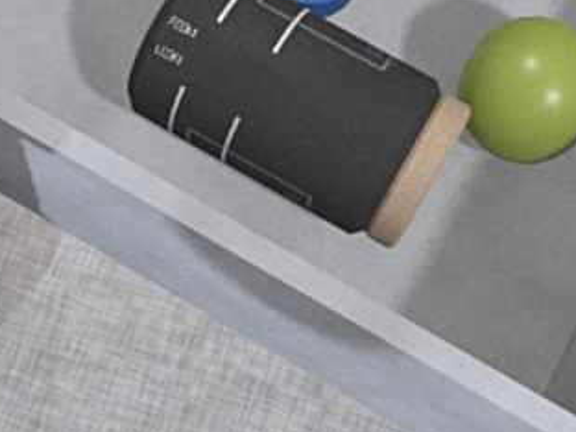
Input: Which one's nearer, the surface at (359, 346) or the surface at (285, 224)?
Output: surface at (359, 346)
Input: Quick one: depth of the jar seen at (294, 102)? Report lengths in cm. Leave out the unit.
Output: 52.6
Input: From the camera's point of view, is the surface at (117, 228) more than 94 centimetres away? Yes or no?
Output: no
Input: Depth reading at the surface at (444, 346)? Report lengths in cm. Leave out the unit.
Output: 46.1
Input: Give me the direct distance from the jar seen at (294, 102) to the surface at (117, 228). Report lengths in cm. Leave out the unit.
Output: 9.2
